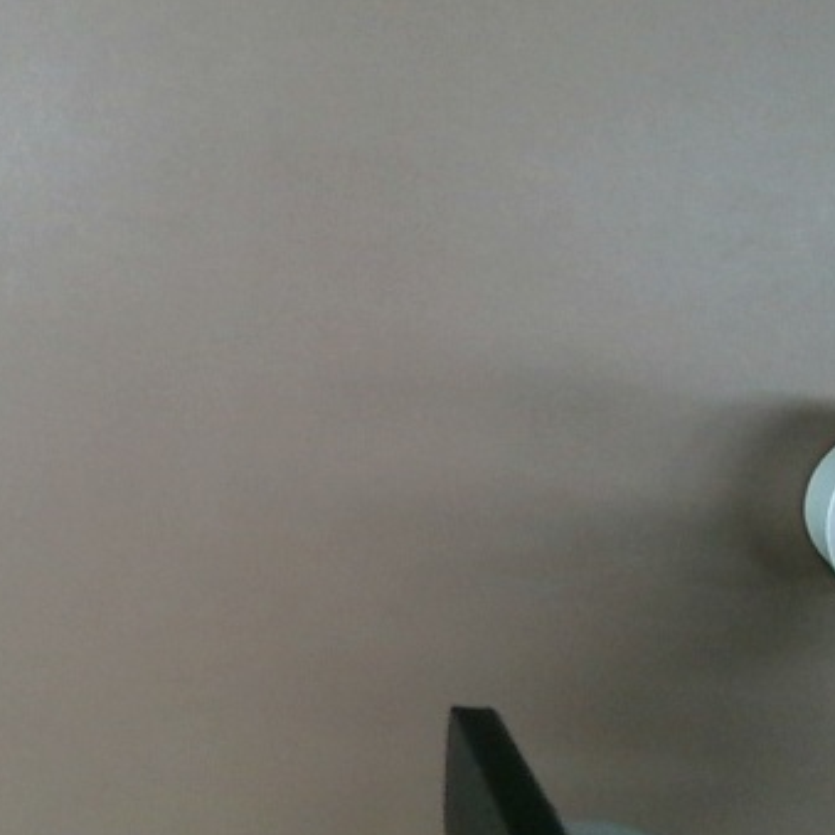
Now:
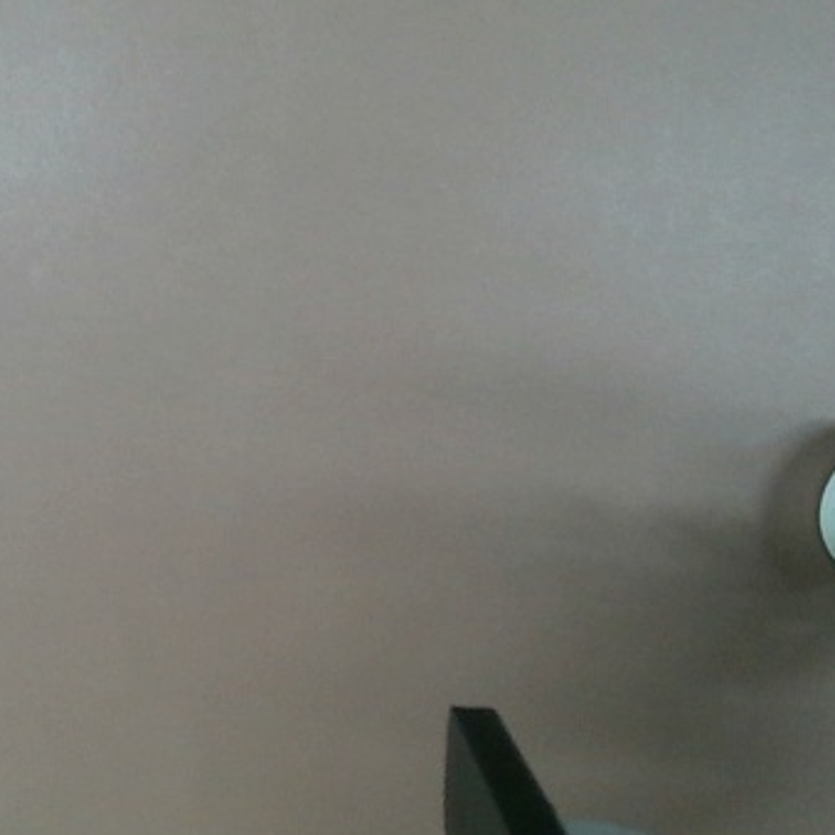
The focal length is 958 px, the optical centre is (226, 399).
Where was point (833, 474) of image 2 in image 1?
[818, 466]
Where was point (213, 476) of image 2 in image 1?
[193, 479]
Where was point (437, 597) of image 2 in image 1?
[421, 597]
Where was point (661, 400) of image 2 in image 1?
[641, 395]
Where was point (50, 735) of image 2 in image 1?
[36, 742]
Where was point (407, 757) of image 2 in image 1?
[395, 759]
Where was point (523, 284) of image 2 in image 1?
[499, 281]
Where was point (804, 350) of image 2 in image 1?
[784, 342]
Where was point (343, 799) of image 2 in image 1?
[332, 802]
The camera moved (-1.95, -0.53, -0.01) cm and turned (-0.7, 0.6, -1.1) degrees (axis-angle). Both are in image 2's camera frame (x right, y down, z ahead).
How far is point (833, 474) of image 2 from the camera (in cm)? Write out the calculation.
Match in image 1: (818, 466)
Lens distortion: small
Without the rotation = (818, 466) rotated by (0.7, -0.6, 1.1) degrees = (802, 465)
Disparity in x = 802 − 833 = -31 px
Pixels from centre = 802 − 226 = 576 px
Depth = (focal length × move right − pixels from centre × move ahead) / disparity = (958 × (-1.95) − 576 × (-0.01)) / (-31) = (-1868.1 − (-5.76)) / (-31) = -1862.34 / (-31) = 60.1 cm
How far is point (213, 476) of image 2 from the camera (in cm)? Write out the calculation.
Match in image 1: (193, 479)
Lens distortion: small
Without the rotation = (193, 479) rotated by (0.7, -0.6, 1.1) degrees = (182, 467)
Disparity in x = 182 − 213 = -31 px
Pixels from centre = 182 − 226 = -44 px
Depth = (focal length × move right − pixels from centre × move ahead) / disparity = (958 × (-1.95) − (-44) × (-0.01)) / (-31) = (-1868.1 − 0.44) / (-31) = -1868.54 / (-31) = 60.3 cm
